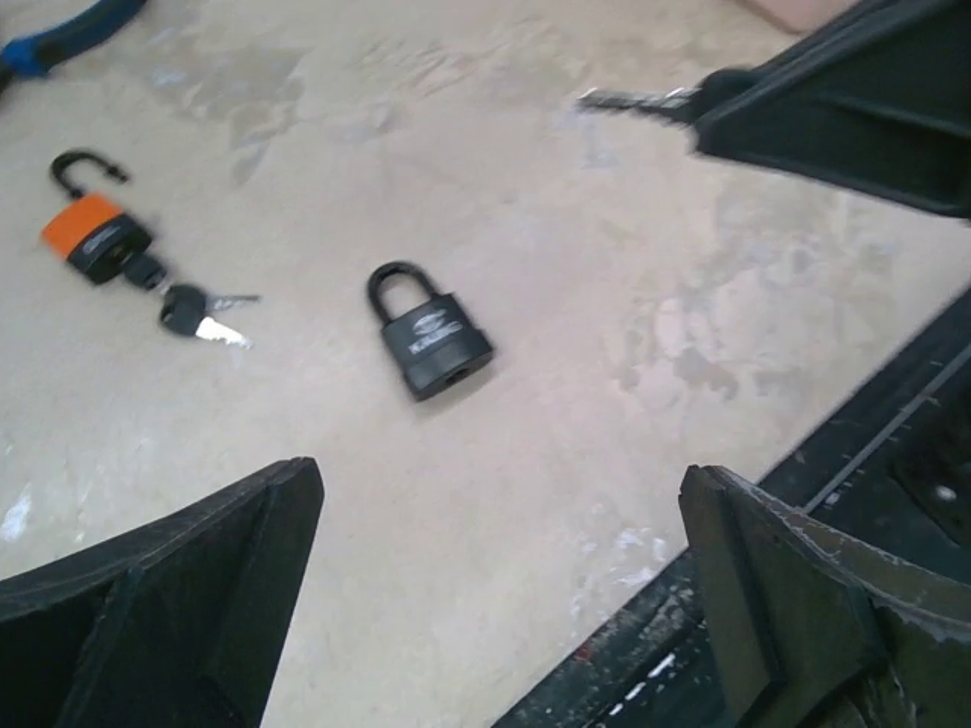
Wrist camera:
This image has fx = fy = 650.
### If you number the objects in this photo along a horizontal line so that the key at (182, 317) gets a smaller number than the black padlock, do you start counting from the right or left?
left

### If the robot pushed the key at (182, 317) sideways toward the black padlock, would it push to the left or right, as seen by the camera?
right

